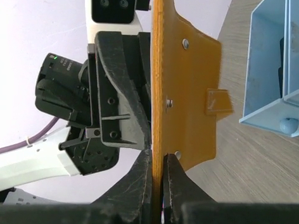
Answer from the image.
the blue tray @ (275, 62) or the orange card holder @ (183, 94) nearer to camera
The orange card holder is nearer.
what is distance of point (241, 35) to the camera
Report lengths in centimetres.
55.4 cm.
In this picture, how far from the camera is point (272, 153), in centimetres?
Maybe 35.7 cm.
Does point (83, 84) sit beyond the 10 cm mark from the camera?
yes
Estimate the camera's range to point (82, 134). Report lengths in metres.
About 0.367 m from the camera.
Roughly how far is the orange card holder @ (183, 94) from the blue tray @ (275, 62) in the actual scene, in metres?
About 0.265 m, straight-line.
